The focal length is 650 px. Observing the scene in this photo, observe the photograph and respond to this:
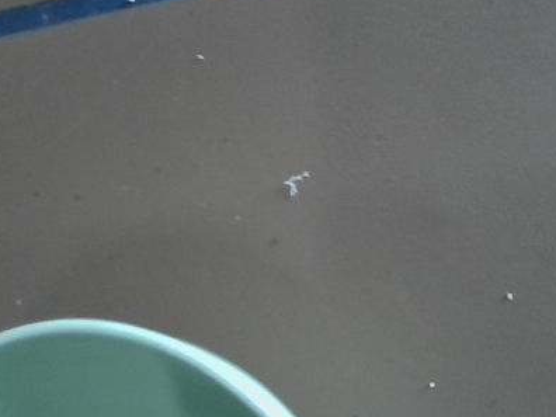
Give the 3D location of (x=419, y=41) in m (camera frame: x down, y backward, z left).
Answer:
(-0.052, -0.205, -0.044)

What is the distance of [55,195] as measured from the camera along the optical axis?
237mm

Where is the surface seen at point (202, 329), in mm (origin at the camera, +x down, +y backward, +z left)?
(40, -214, 25)

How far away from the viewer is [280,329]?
20.7cm

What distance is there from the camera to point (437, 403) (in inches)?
7.45

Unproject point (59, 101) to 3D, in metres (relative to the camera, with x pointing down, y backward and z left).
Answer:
(-0.038, -0.241, 0.079)

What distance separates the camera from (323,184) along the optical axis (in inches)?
8.20

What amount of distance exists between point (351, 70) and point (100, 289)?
11.3 centimetres

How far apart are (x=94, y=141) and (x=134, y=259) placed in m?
0.045

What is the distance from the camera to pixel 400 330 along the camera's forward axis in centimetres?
19.5

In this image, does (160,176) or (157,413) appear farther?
(160,176)

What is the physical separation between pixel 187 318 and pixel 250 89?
79mm

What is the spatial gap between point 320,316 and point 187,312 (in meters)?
0.046

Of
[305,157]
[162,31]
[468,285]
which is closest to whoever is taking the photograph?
[468,285]

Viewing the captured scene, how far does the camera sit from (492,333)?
18.7 cm

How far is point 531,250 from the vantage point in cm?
18.7

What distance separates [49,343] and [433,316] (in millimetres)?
111

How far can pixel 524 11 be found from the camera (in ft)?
0.643

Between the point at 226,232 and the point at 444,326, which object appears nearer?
the point at 444,326

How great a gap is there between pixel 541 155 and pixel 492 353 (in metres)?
0.060

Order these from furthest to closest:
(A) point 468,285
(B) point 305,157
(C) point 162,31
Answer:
(C) point 162,31 → (B) point 305,157 → (A) point 468,285

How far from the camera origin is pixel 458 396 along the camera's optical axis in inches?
7.40

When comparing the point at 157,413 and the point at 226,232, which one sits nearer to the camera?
the point at 157,413
